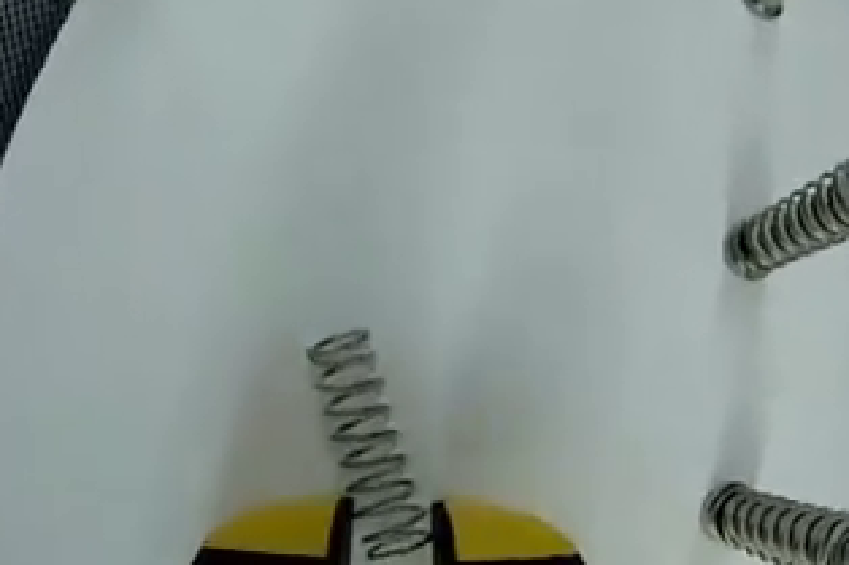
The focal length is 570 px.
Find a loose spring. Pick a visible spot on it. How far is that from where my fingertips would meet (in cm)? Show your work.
Where the fingertips would meet: at (398, 512), depth ~ 12.5 cm
Loose spring: at (363, 425), depth ~ 13.2 cm
Forward = object depth - fingertip depth = 13.2 - 12.5 = 0.7 cm
Right of the fingertips ~ -0.8 cm
Down from the fingertips ~ -2.0 cm
Straight-line distance = sqrt(forward**2 + right**2 + down**2) = sqrt(0.7**2 + (-0.8)**2 + (-2.0)**2) = 2.3 cm
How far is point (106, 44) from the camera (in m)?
0.164
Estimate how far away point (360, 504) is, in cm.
12.7
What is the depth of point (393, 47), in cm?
15.6
